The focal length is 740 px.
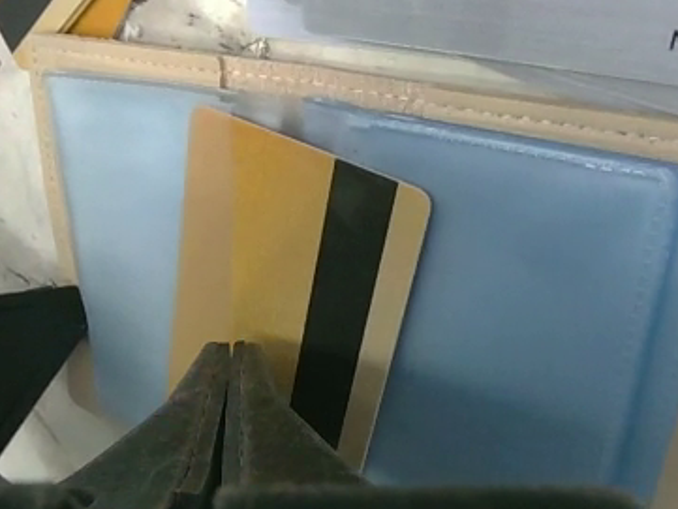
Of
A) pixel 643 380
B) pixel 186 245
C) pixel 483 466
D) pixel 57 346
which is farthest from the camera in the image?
pixel 57 346

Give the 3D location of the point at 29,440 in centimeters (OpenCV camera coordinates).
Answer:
(-10.3, 6.2, 23.5)

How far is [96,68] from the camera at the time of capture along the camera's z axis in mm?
157

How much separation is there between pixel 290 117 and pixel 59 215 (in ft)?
0.250

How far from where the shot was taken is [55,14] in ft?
0.532

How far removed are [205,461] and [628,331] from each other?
0.066 metres

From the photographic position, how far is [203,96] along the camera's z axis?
0.471ft

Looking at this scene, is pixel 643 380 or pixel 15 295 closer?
pixel 643 380

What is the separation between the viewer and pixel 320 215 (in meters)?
0.137

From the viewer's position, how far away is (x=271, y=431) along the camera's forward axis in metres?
0.095

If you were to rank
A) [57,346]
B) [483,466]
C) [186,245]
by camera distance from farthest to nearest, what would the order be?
1. [57,346]
2. [186,245]
3. [483,466]

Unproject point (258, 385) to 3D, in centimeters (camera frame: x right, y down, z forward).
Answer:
(-1.3, 2.1, 11.5)

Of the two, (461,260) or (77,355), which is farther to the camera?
(77,355)

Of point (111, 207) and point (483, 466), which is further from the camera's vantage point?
point (111, 207)

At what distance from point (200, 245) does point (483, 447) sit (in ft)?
0.230

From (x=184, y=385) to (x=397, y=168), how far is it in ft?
0.165

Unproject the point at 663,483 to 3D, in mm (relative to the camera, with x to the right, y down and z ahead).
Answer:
(53, 38, 127)

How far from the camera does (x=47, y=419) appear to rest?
22.5cm

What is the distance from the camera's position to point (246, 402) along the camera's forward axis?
0.348 ft

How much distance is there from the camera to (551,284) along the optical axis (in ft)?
0.383

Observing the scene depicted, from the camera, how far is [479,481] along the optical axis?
0.440 feet

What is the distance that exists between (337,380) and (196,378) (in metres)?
0.036

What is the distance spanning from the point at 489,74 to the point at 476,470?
0.227ft
